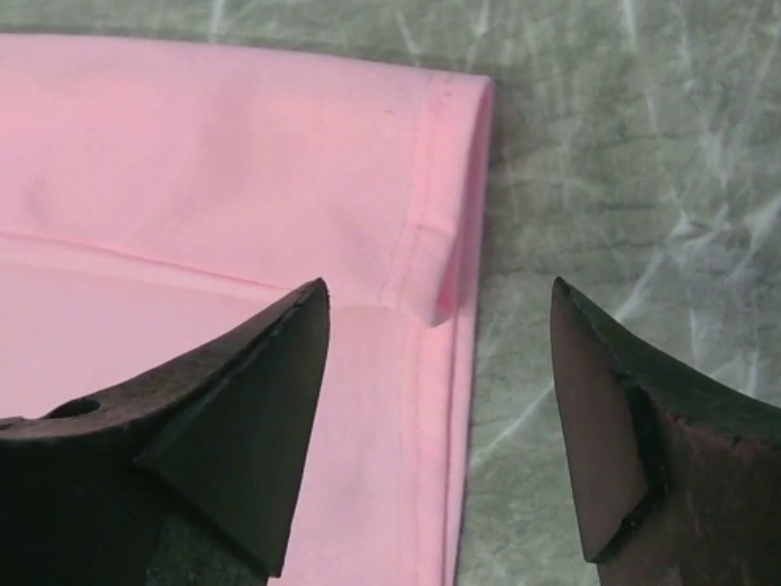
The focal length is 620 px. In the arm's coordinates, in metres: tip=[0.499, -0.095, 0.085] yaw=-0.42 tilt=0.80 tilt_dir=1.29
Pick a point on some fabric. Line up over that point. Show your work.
Fabric: pixel (141, 191)
Where the gripper would land: (469, 257)
Gap right in the picture: about -0.122 m
Gap up in the picture: about 0.021 m
Picture right, in the arm's axes = (cos(yaw), sin(yaw)) = (cos(-0.42), sin(-0.42)) = (0.913, -0.408)
Picture up, in the arm's axes = (-sin(yaw), cos(yaw)) = (0.408, 0.913)
Move = gap right * picture right + gap up * picture up = -0.122 * (0.913, -0.408) + 0.021 * (0.408, 0.913) = (-0.103, 0.069) m
Goal = tip + move = (0.499, -0.095) + (-0.103, 0.069) = (0.396, -0.026) m
Distance to move = sqrt((-0.103)^2 + 0.069^2) = 0.124 m
Lined up before moving (within 0.02 m)? 0.124 >= 0.02, so no
